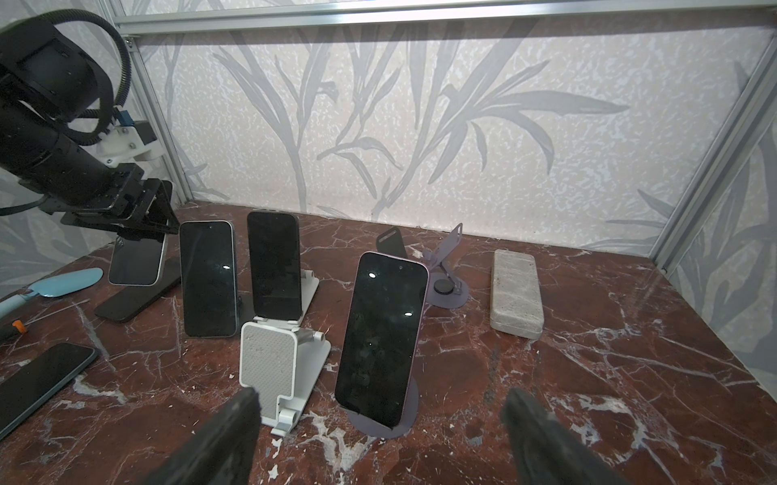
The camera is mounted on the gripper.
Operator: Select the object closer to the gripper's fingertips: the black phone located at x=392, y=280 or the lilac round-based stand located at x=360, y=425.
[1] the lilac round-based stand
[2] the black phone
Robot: 2
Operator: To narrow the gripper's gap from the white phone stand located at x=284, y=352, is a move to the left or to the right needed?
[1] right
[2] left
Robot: 2
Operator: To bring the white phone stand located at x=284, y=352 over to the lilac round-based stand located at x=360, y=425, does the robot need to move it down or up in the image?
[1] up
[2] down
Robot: 2
